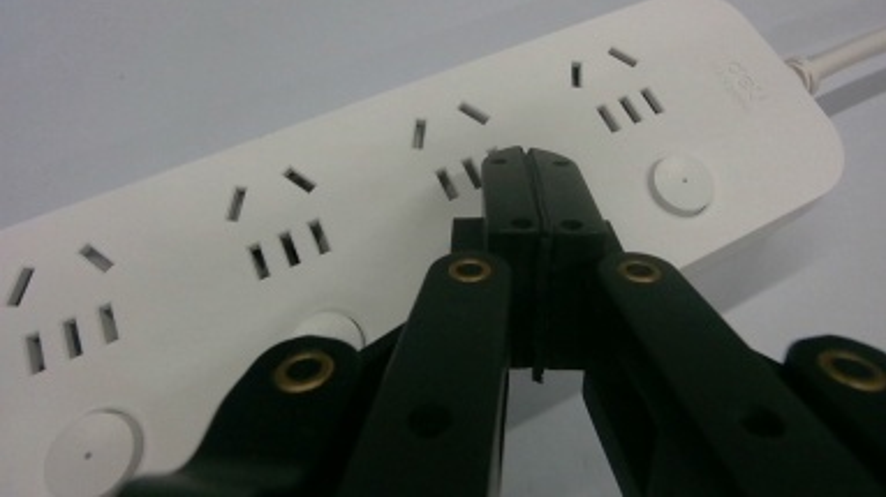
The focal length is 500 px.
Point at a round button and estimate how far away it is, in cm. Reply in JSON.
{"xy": [681, 183], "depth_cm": 11.1}
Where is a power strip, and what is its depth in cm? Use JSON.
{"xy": [348, 174], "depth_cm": 10.9}
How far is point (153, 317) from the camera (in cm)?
9.5
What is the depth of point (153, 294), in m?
0.097
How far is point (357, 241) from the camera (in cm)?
10.4
